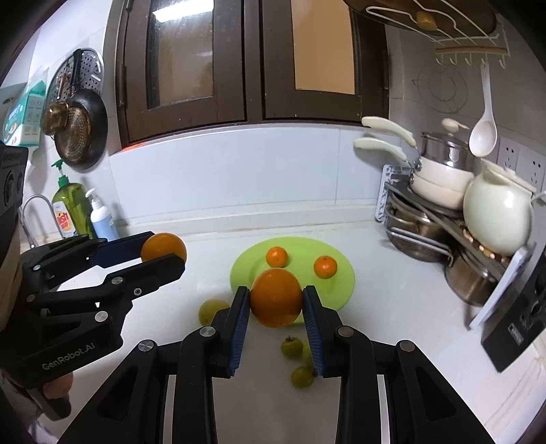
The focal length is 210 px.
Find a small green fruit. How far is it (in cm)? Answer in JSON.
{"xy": [292, 346], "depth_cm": 24.1}
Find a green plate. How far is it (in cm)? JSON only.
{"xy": [334, 292], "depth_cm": 33.2}
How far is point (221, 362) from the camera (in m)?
0.066
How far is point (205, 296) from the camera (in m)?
0.346
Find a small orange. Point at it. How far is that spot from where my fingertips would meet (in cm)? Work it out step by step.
Where the fingertips would meet: pixel (277, 293), depth ≈ 12.9 cm
Small orange: pixel (275, 293), depth ≈ 10.9 cm
Forward = object depth - fingertip depth = 10.9 - 12.9 = -2.0 cm
Right of the fingertips ≈ -0.1 cm
Down from the fingertips ≈ -0.5 cm
Total distance = √(forward² + right² + down²) = √((-2.0)² + (-0.1)² + (-0.5)²) = 2.1 cm
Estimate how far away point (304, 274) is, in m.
0.383
